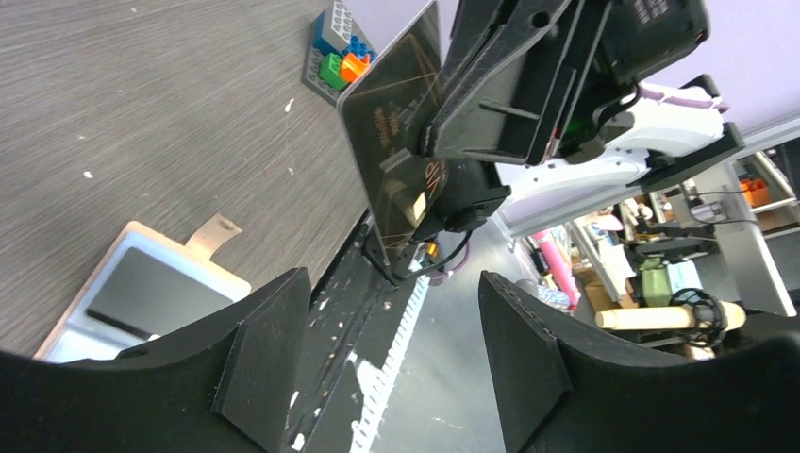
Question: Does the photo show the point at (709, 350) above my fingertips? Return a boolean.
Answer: False

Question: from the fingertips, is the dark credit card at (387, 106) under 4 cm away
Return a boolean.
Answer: False

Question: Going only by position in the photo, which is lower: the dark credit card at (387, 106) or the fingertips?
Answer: The fingertips

